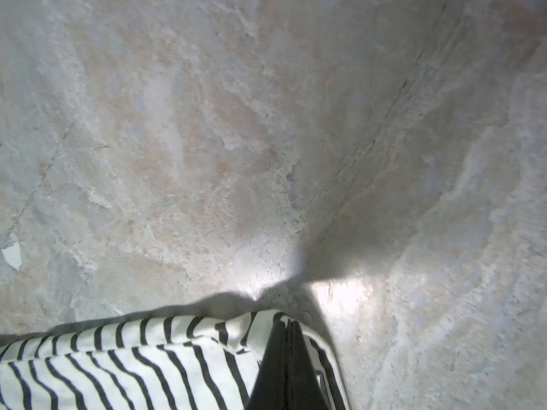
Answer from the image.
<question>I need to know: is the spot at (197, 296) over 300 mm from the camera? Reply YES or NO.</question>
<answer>NO</answer>
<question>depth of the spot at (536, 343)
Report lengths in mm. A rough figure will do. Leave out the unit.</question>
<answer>92</answer>
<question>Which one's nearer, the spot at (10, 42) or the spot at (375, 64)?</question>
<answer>spot at (375, 64)</answer>
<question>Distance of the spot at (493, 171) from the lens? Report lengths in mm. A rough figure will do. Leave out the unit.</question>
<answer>80</answer>
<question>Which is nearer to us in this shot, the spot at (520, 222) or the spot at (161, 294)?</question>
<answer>spot at (520, 222)</answer>
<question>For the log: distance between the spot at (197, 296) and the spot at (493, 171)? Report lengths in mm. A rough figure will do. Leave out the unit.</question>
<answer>142</answer>
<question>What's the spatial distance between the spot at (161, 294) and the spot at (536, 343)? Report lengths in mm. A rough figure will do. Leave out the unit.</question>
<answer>179</answer>
